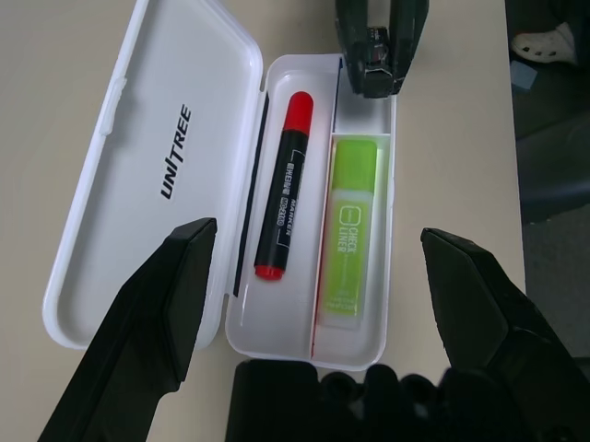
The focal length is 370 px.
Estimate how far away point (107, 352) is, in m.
0.069
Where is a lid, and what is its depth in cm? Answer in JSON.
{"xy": [171, 168], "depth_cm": 19.0}
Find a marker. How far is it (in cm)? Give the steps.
Location: (273, 244)
Opposite edges: (271, 183), (299, 189)
Size in the image = sqrt((299 - 271)^2 + (189 - 183)^2) = 29 px
Actual size ≈ 1.7 cm
Distance = focal length * actual size / size in the image = 370 * 1.7 / 29 = 21.7 cm
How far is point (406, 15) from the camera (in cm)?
17.4
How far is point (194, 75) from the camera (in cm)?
20.7
